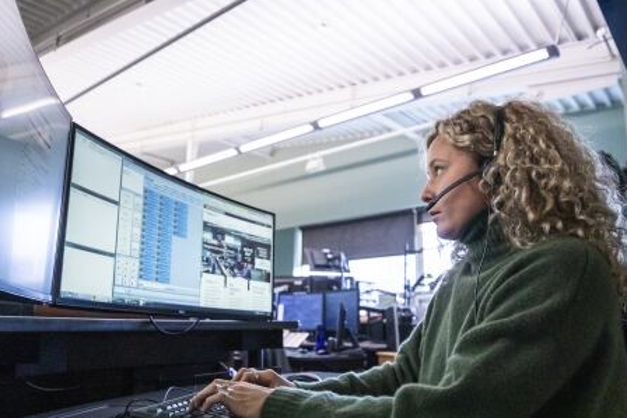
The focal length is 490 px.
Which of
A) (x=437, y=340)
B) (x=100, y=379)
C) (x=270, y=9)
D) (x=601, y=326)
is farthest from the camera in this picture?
(x=270, y=9)

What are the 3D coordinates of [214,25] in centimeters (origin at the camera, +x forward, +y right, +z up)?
(416, -77, 144)

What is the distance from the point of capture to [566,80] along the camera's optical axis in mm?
4245

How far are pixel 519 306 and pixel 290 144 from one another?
22.2 ft

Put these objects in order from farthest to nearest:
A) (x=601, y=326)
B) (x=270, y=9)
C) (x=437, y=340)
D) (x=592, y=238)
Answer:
(x=270, y=9), (x=437, y=340), (x=592, y=238), (x=601, y=326)

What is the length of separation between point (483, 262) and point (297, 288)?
11.7 ft

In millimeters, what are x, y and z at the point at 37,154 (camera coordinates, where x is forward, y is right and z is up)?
(976, -517, 97)

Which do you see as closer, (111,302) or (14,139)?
(14,139)

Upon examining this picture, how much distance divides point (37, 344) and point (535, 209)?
946 millimetres

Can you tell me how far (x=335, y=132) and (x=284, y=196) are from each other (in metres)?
1.90

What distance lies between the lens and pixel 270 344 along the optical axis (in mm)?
1656

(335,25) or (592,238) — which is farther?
(335,25)

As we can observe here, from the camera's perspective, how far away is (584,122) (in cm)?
508

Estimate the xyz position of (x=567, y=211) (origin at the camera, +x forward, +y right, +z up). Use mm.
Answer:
(904, 485, -7)

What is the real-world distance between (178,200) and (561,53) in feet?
12.5

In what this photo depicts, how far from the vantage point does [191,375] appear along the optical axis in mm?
1439

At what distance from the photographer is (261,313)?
62.7 inches

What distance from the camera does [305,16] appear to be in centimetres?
395

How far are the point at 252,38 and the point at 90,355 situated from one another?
3.66 m

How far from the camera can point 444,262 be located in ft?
4.59

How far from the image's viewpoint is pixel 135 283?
1.19 meters

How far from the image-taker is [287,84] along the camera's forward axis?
5.09m

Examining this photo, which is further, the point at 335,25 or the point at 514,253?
the point at 335,25
